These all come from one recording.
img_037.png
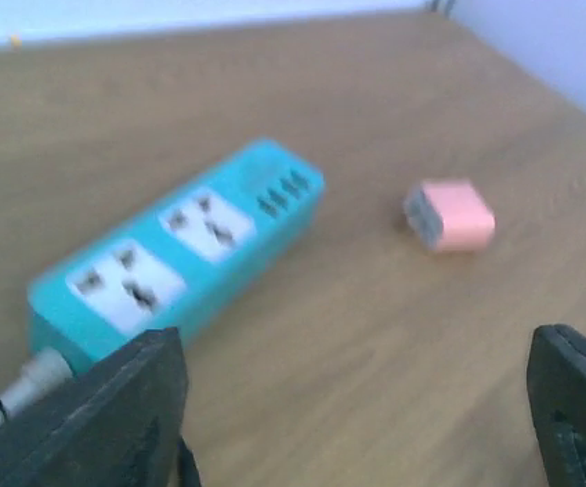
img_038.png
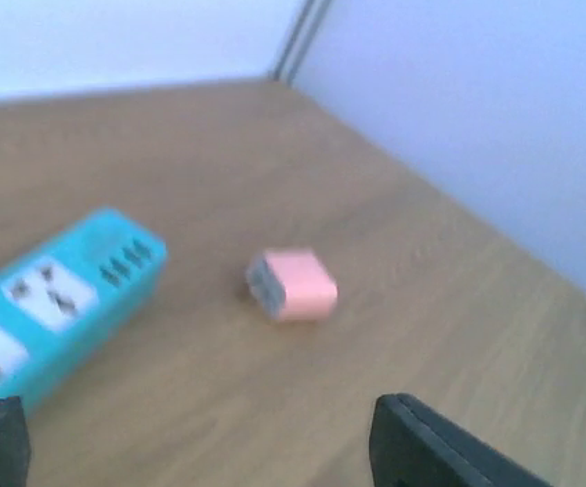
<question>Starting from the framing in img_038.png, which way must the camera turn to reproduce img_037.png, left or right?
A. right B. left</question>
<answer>B.</answer>
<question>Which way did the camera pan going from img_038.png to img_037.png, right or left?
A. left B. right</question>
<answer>A.</answer>
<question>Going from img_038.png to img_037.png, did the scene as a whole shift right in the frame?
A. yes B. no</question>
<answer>A.</answer>
